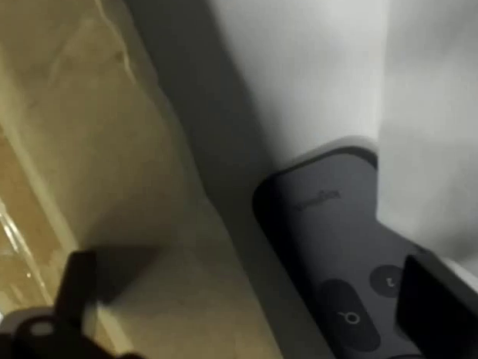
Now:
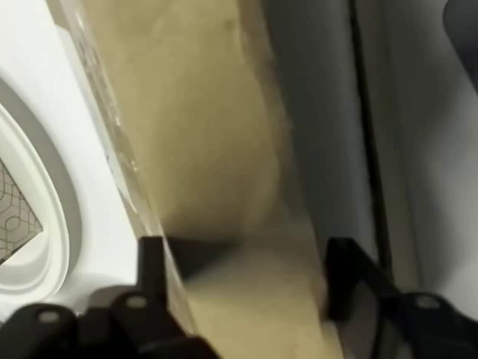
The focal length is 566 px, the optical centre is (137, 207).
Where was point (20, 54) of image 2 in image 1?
out of view
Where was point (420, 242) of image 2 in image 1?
out of view
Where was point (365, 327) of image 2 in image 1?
on the gripper
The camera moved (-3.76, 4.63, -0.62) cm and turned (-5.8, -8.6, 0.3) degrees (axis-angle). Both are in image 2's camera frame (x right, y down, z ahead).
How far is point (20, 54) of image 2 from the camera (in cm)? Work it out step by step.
Match in image 1: out of view, so can't triangulate
Depth ≈ 34.2 cm
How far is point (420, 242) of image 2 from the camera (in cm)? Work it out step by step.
Match in image 1: out of view, so can't triangulate
Depth ≈ 25.5 cm
